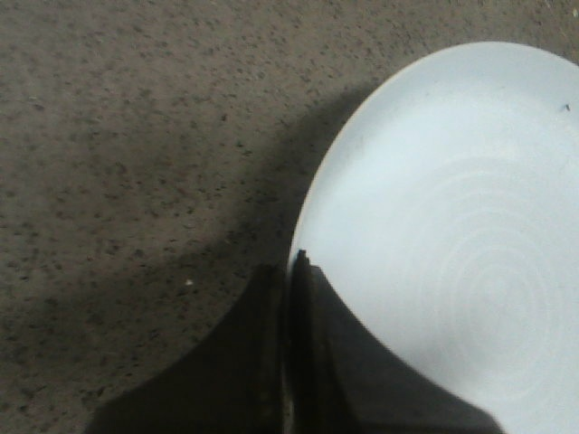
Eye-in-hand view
(1) Range to pixel (118, 107)? No need to be exact. Write numbers in words.
Solution: eighteen centimetres
(2) Range to pixel (42, 167)? No need to be exact. Write numbers in words.
Solution: sixteen centimetres
(3) Range to pixel (20, 127)? No need to be exact. Write numbers in words.
Solution: sixteen centimetres
(4) Range to pixel (485, 347)? No need to be exact. Write numbers in words.
Solution: seventeen centimetres
(5) Range to pixel (198, 394)? No need to be exact. Write numbers in words.
Solution: six centimetres
(6) Range to pixel (467, 317)? No need to be exact. Write numbers in words.
Solution: seventeen centimetres
(7) Pixel (118, 107) to pixel (485, 347), how far? No need to be exact. Write numbers in words.
Solution: seventeen centimetres
